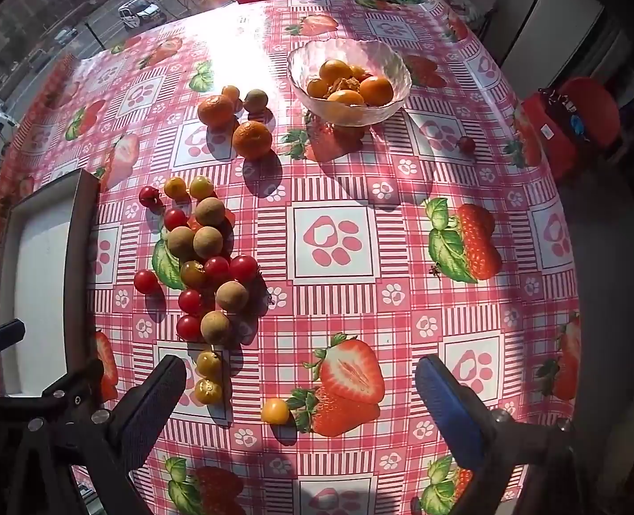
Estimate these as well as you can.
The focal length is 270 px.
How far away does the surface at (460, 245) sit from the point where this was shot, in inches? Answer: That's 8.8 in.
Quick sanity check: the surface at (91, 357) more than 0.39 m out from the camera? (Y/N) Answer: N
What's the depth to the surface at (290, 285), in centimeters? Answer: 21.4 cm.
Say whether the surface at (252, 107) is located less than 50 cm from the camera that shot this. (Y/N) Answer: Y
